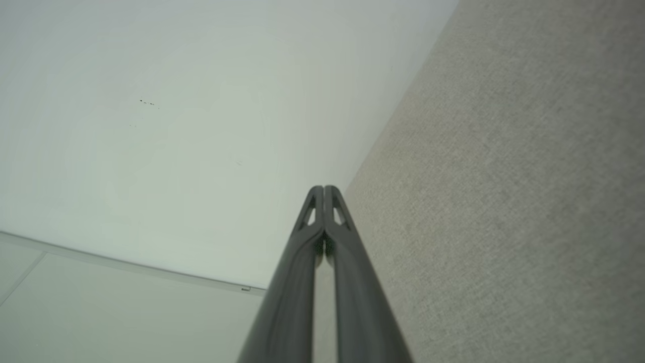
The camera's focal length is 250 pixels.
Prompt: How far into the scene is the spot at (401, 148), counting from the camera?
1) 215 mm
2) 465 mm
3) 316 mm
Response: 3

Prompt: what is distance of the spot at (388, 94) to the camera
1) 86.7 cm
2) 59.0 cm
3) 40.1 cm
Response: 2

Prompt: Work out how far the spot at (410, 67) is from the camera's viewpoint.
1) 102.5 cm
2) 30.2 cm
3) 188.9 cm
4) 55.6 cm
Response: 4

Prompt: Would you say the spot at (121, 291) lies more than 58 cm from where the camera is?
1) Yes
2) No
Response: 1

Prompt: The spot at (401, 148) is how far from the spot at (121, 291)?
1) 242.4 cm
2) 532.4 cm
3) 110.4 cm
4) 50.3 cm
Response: 3

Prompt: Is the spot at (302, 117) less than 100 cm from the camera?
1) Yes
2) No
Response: 1

